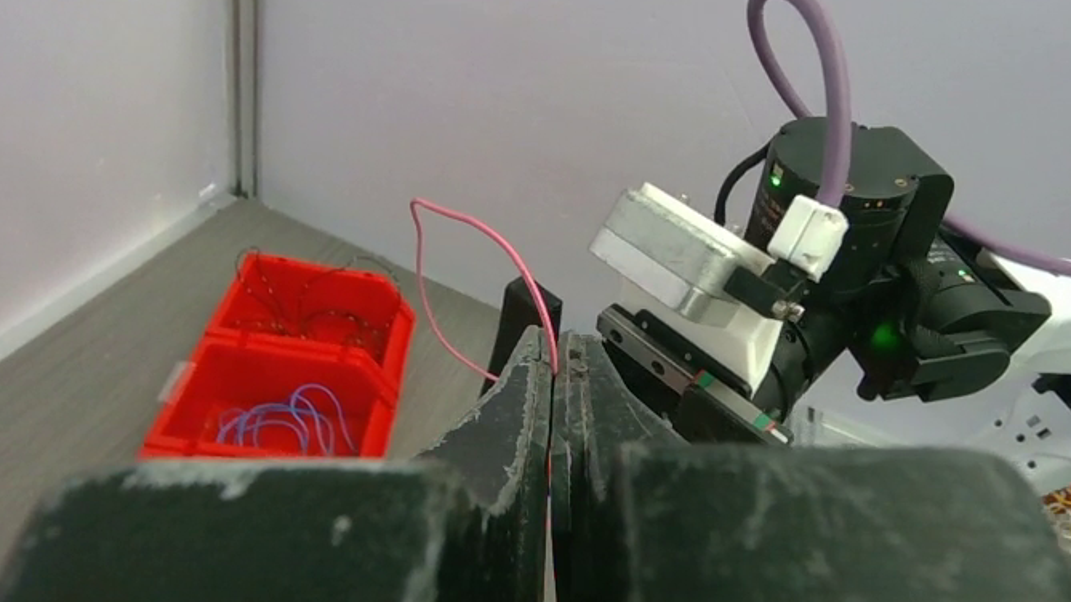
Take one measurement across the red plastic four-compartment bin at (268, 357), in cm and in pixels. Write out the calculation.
Actual span ≈ 18.2 cm
Edges: (194, 353), (399, 389)
Apparent span = √((399 - 194)² + (389 - 353)²) = 208 px
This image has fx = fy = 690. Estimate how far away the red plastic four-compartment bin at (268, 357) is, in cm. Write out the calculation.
Depth = focal length · actual span / apparent span = 690 · 18.2 / 208 = 60.4 cm
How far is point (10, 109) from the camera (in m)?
0.580
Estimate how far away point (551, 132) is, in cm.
77.2
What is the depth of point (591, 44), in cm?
70.9
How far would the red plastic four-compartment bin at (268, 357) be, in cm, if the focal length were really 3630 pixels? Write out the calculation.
Depth = focal length · actual span / apparent span = 3630 · 18.2 / 208 = 317.6 cm
